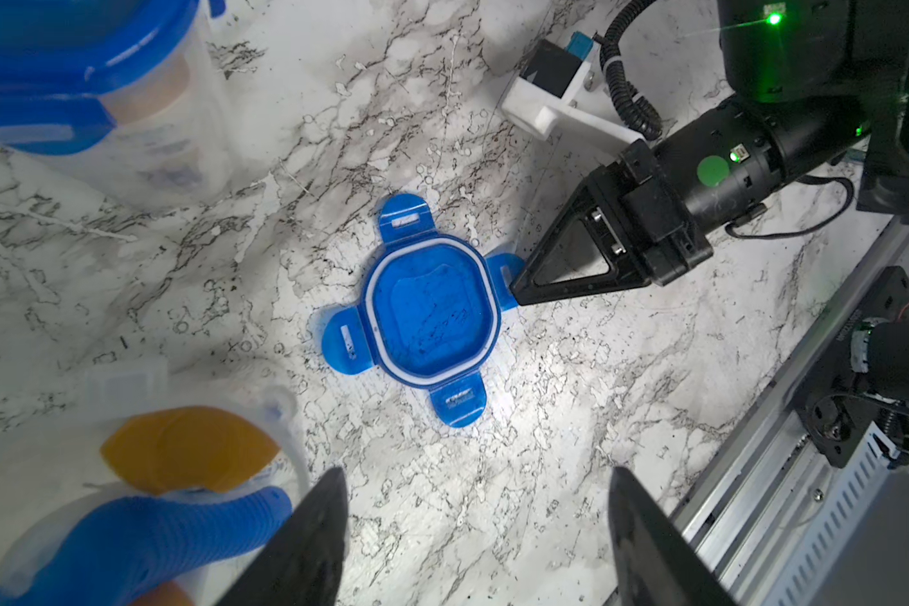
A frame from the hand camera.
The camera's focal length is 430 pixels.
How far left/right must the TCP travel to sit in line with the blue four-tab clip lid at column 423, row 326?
Left 2.6 cm
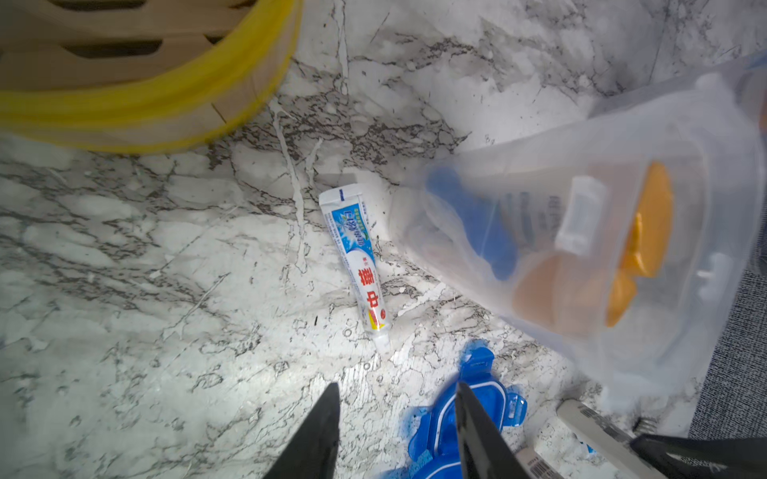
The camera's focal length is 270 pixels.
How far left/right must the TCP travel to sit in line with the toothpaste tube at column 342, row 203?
Left 2.8 cm
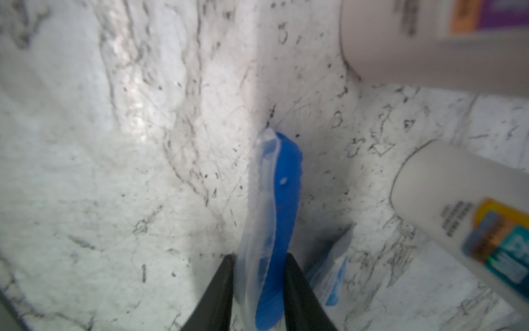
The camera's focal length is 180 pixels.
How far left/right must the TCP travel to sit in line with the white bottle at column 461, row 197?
Right 7.8 cm
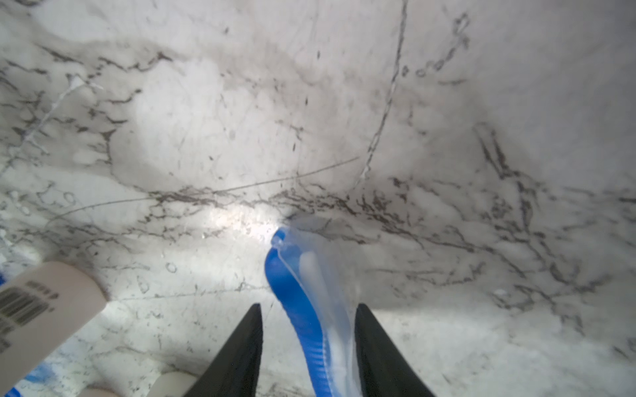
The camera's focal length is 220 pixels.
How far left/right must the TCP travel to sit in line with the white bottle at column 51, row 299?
Left 11.9 cm
